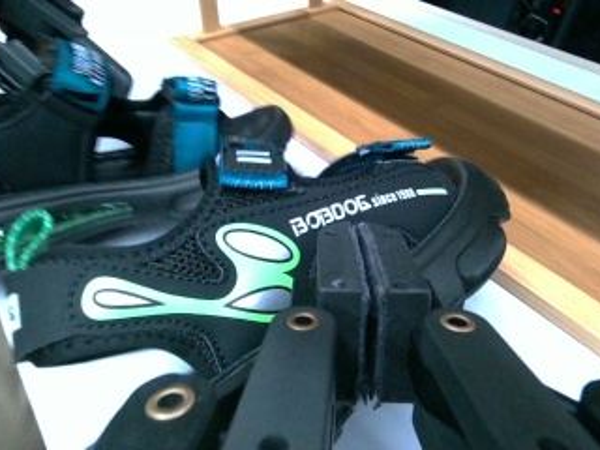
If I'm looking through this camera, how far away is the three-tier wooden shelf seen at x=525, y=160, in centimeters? 27.4
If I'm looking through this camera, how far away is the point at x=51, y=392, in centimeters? 16.7
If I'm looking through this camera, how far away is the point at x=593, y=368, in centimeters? 17.4
